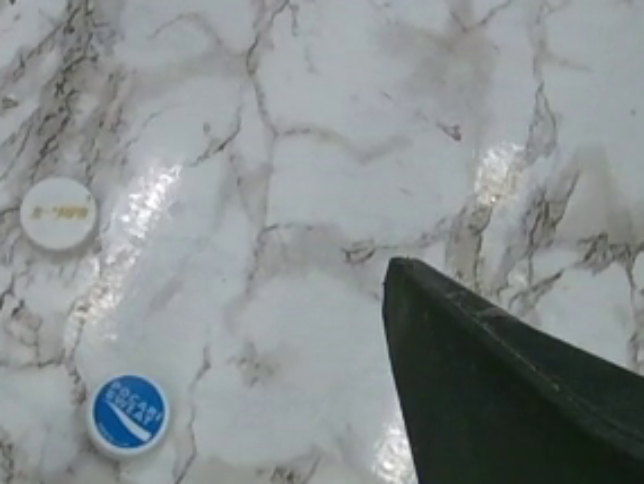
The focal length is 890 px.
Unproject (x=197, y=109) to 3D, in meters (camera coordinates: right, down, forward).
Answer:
(-0.051, -0.054, 0.357)

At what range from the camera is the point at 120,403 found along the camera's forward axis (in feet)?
0.99

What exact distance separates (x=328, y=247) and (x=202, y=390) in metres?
0.07

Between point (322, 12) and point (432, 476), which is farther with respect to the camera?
point (322, 12)

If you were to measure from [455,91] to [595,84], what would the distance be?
64 mm

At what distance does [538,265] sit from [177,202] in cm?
14.6

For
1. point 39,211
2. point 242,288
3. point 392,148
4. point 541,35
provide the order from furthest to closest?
point 541,35 → point 392,148 → point 242,288 → point 39,211

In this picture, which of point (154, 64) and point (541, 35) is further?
point (541, 35)

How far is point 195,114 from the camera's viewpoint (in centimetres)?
35.6

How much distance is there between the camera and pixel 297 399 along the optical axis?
333 mm

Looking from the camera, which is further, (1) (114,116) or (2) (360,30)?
(2) (360,30)

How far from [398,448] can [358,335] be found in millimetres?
43

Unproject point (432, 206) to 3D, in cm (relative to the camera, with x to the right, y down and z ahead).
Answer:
(4.3, -1.5, 36.8)

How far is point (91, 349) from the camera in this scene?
0.32m

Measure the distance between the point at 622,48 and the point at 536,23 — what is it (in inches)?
1.56

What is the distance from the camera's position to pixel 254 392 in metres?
0.33

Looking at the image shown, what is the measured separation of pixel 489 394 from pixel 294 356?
0.23 m

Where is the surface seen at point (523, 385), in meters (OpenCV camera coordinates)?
(0.021, 0.015, 0.099)

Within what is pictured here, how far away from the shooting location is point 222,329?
33.4 cm

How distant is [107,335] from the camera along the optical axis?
1.058 feet

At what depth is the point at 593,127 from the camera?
1.300 ft

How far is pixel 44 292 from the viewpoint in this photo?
32.1cm

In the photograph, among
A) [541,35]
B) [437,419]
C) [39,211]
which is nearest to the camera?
[437,419]
